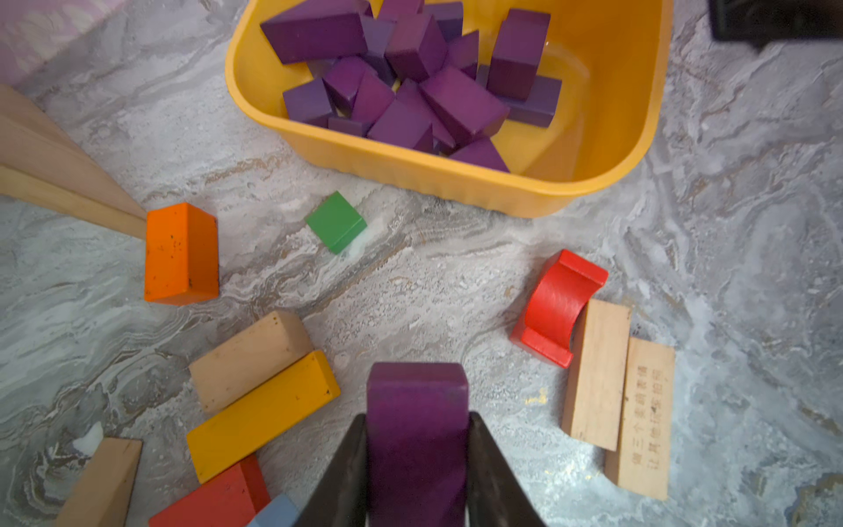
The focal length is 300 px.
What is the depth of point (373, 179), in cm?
21.3
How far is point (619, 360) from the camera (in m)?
0.170
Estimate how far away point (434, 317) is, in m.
0.198
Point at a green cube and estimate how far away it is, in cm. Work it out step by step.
Position in the image: (336, 220)
Opposite edges: (319, 205), (352, 240)
Span in the image = √((352 - 319)² + (240 - 205)²) = 48 px
True span ≈ 3.2 cm
Distance from the camera = focal length × true span / span in the image = 300 × 3.2 / 48 = 20.0 cm
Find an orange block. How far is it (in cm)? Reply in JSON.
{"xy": [180, 253], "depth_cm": 19.2}
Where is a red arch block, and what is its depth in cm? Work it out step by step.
Position in the image: (558, 306)
Opposite edges: (538, 354), (583, 259)
Span in the image = √((583 - 538)² + (354 - 259)²) = 105 px
True span ≈ 5.7 cm
Distance from the camera = focal length × true span / span in the image = 300 × 5.7 / 105 = 16.3 cm
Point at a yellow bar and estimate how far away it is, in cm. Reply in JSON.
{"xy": [262, 415], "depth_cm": 17.9}
